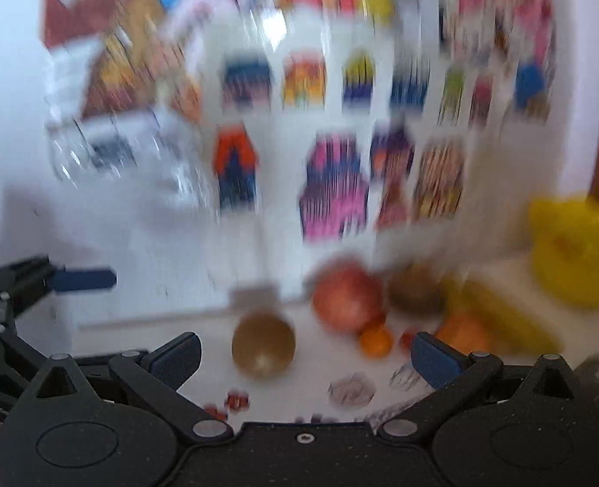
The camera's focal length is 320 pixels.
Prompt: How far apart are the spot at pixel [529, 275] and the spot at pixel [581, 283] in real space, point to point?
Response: 17.1 centimetres

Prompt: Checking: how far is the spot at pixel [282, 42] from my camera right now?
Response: 25.7 centimetres

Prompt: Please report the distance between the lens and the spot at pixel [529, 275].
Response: 46.0 centimetres

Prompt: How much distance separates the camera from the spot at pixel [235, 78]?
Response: 26.2 centimetres

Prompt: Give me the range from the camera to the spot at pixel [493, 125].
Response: 35.6 centimetres

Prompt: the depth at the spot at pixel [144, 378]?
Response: 7.0 centimetres

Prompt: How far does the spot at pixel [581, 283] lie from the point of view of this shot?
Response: 29.4 centimetres

